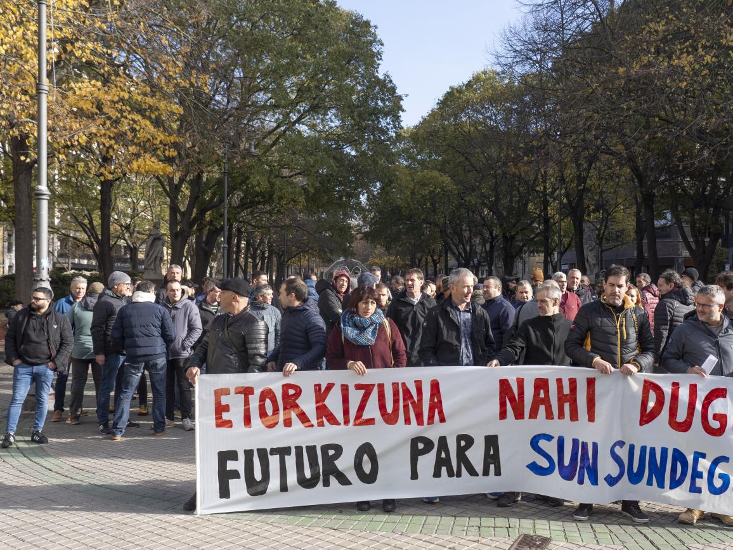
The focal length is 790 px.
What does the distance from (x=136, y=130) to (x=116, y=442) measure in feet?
34.7

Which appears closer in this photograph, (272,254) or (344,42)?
(344,42)

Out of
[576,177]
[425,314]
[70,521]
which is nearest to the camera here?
[70,521]

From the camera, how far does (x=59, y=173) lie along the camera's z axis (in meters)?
27.8

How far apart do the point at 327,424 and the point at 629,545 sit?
2.27 meters

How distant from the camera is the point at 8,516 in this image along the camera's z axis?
5.82 meters

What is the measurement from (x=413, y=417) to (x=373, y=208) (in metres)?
27.0

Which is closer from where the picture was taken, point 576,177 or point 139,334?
point 139,334

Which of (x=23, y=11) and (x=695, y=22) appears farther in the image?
(x=695, y=22)

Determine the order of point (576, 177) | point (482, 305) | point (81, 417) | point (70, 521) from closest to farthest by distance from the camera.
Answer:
point (70, 521)
point (482, 305)
point (81, 417)
point (576, 177)

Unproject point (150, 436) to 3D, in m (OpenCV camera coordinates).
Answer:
(-2.34, 1.76, 8.82)

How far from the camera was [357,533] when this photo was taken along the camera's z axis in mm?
5270

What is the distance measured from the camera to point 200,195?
32399mm

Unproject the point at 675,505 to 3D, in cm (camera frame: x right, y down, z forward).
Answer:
(215, 160, 539)

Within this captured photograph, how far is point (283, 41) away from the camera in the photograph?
27086 millimetres

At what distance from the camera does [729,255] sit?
2203 inches

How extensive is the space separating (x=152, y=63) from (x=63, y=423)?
891 centimetres

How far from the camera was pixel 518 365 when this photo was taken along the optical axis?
19.8ft

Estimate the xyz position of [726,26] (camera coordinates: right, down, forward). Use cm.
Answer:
(801, -552, 1714)

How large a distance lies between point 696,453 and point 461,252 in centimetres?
4449

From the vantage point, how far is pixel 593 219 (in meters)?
42.9

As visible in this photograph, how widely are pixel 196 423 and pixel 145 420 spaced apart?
4.53 meters

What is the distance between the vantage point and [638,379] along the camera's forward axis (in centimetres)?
556
